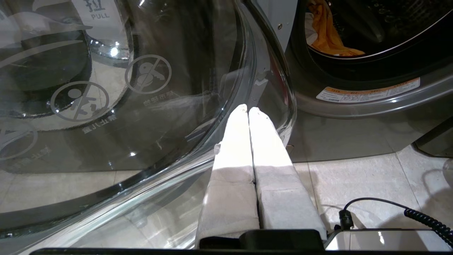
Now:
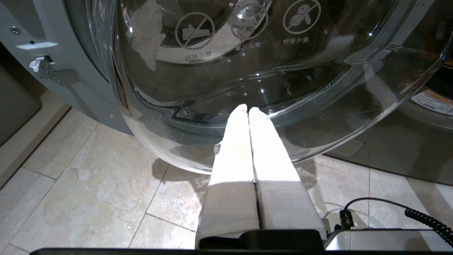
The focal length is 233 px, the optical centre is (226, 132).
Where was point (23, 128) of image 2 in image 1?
out of view
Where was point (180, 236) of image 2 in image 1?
out of view
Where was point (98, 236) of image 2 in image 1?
out of view
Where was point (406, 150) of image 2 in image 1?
[331, 140]
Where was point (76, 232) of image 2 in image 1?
out of view
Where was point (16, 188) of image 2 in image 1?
out of view
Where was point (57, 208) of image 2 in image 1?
out of view
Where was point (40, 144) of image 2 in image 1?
out of view
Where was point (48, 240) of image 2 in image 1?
out of view
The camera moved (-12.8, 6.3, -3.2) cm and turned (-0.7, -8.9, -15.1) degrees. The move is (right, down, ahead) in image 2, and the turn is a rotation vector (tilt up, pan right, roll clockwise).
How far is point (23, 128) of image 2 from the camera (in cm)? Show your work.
Match in image 1: out of view, so can't triangulate
Estimated depth ≈ 76.4 cm
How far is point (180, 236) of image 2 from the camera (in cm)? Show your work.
Match in image 1: out of view, so can't triangulate
Estimated depth ≈ 63.2 cm
